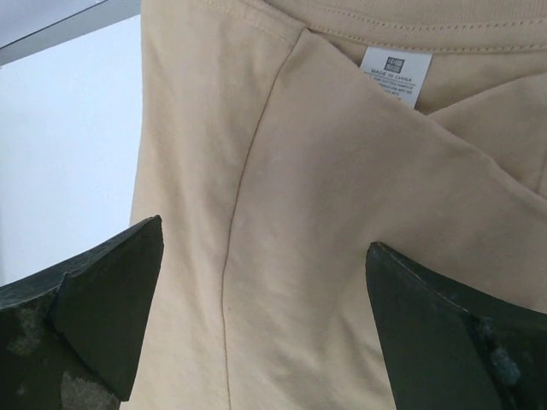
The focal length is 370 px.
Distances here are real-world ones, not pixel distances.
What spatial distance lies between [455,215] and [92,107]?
0.733ft

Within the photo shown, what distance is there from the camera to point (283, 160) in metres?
0.17

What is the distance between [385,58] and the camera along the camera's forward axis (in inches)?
5.74

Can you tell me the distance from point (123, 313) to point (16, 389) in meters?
0.05

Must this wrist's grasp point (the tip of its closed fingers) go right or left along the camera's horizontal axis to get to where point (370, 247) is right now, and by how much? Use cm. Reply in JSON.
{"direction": "right", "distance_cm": 4.4}

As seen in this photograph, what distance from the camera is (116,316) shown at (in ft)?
0.35

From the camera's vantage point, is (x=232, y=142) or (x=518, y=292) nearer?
(x=518, y=292)

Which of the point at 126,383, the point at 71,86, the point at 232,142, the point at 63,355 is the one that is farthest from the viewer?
the point at 71,86

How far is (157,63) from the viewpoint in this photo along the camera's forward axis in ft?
0.67

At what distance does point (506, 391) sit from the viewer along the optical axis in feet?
0.21

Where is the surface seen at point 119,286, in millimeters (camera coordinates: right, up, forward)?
(-46, -24, 109)

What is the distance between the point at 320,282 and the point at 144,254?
0.264 ft

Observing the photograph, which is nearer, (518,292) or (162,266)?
(518,292)

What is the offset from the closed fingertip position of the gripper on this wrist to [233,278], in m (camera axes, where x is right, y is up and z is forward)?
(-0.015, -0.022, 0.046)

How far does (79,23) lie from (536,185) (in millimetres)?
270

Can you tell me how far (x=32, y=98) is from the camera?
27.6 cm

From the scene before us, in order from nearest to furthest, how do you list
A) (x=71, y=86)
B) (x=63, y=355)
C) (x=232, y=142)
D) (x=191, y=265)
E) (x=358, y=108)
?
(x=63, y=355) → (x=358, y=108) → (x=232, y=142) → (x=191, y=265) → (x=71, y=86)

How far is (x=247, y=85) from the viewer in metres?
0.18

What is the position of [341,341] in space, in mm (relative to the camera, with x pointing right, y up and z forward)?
(31, -62, 168)

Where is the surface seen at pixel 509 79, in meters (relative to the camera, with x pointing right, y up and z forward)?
(0.081, 0.043, 0.127)

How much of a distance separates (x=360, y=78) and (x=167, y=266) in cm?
14.9

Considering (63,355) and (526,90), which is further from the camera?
(526,90)

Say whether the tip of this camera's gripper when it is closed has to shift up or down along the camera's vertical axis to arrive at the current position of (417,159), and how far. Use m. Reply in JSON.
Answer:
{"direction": "up", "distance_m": 0.035}

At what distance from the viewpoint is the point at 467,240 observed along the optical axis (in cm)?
13.8

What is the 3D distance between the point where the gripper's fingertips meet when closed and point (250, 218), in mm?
38

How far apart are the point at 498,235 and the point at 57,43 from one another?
11.40 inches

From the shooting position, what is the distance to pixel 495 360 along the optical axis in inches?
2.58
